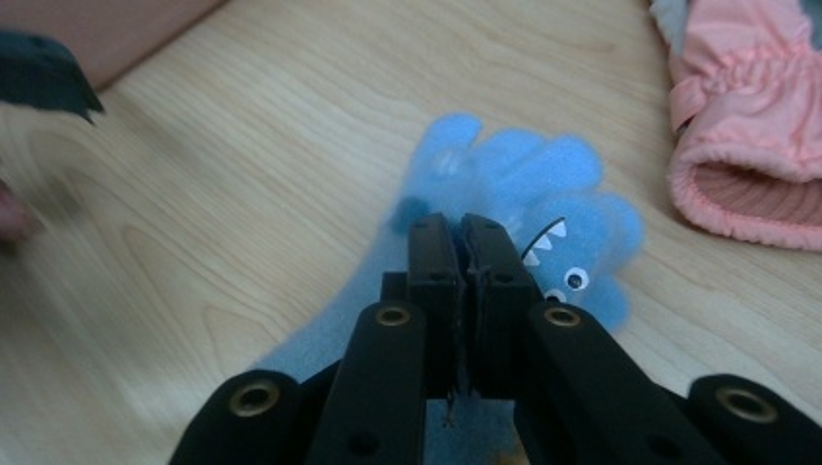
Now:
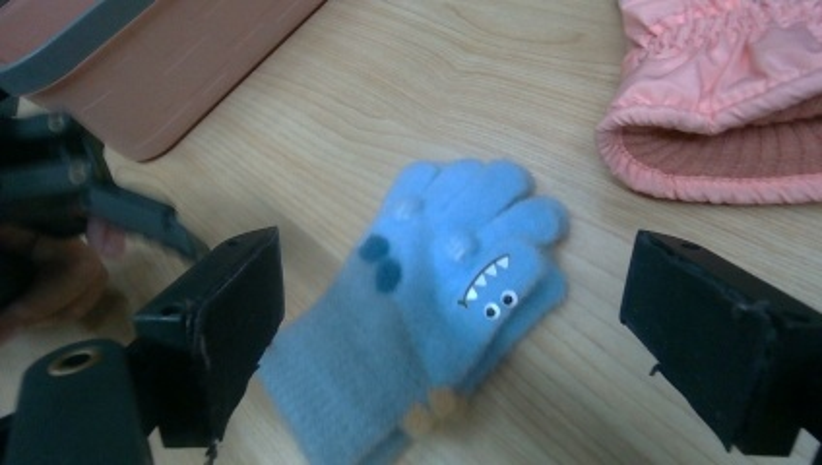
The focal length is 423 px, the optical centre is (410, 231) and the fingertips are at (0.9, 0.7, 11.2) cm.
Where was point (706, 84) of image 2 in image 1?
[790, 130]
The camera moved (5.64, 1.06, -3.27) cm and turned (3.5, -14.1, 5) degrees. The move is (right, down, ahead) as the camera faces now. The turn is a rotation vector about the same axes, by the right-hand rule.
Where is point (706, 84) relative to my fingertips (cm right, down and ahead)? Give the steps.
In image 1: (790, 130)
Lens distortion: small
Corrected for the turn = (790, 130) rotated by (-3.5, 14.1, -5) degrees = (1012, 81)
Parallax in x = 1012 − 706 = 306 px
Pixels from centre = 1012 − 410 = 602 px
Depth = (focal length × move right − pixels from centre × move ahead) / parallax = (423 × 5.64 − 602 × (-3.27)) / 306 = (2385.72 − (-1968.54)) / 306 = 4354.26 / 306 = 14.2 cm
Right of the camera ≈ 10.1 cm
Down from the camera ≈ -5.0 cm
From the fingertips = (right, down, depth) − fingertips = (10.1, -5.0, 14.2) − (0.9, 0.7, 11.2) = (9.2, -5.7, 3.0) cm
Between the fingers? no
